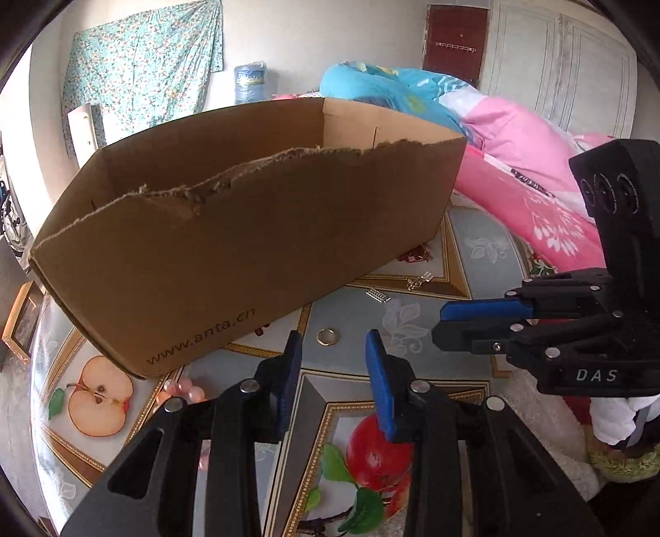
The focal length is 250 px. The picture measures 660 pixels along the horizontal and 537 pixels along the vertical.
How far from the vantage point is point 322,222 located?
13.4 cm

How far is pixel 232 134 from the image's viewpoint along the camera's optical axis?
248 millimetres

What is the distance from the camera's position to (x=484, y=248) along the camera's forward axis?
0.766 ft

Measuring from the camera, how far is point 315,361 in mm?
149

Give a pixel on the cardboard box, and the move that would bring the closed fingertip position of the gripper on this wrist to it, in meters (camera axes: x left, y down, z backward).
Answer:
(231, 231), offset (0.042, -0.055, 0.029)

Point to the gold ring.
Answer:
(328, 336)

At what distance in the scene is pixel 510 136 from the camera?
388 mm

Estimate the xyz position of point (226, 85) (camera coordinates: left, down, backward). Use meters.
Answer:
(0.800, -1.491, -1.421)

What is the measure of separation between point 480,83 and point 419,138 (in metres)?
2.791

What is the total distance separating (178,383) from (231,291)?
68 mm

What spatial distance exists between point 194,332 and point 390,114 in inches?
10.42

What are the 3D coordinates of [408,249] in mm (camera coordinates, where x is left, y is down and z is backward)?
(-72, -26, -225)

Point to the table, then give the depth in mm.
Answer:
(413, 326), 172 mm

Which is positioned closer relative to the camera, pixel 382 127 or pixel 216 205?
pixel 216 205

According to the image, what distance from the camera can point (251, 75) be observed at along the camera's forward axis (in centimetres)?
134.9

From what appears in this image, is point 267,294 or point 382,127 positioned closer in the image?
point 267,294

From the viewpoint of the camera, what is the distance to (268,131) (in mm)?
272

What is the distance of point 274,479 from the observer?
97 millimetres

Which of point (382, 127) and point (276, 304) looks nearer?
point (276, 304)

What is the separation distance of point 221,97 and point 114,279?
83.59 inches
